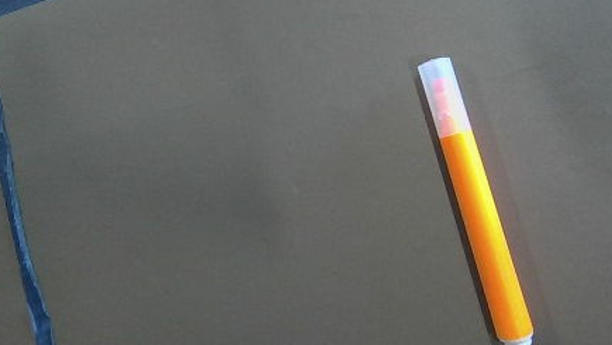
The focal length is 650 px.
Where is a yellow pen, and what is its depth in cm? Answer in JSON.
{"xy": [491, 254], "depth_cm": 29.6}
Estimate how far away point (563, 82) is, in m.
0.307
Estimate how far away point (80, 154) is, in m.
0.333
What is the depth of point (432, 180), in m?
0.310
